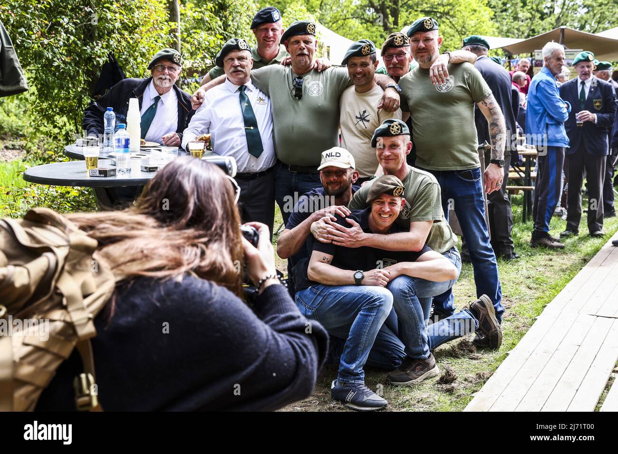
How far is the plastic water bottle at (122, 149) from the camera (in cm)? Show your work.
Endpoints: (121, 123), (122, 175)
True size ~ 34.6 cm
Size in pixels = sqrt((122 - 121)**2 + (175 - 123)**2) = 52 px
Focal length ~ 630 px
Depth = focal length * true size / size in pixels = 630 * 34.6 / 52 = 419.2 cm
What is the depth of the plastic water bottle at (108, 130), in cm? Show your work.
Endpoints: (110, 107), (109, 152)
True size ~ 38.4 cm
Size in pixels = sqrt((110 - 109)**2 + (152 - 107)**2) = 45 px
Depth = focal length * true size / size in pixels = 630 * 38.4 / 45 = 537.6 cm
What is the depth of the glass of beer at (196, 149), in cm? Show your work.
Endpoints: (187, 146), (205, 146)
True size ~ 12.4 cm
Size in pixels = 205 - 187 = 18 px
Depth = focal length * true size / size in pixels = 630 * 12.4 / 18 = 434.0 cm
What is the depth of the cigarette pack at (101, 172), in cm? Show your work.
Endpoints: (89, 172), (116, 172)
True size ~ 16.7 cm
Size in pixels = 116 - 89 = 27 px
Depth = focal length * true size / size in pixels = 630 * 16.7 / 27 = 389.7 cm
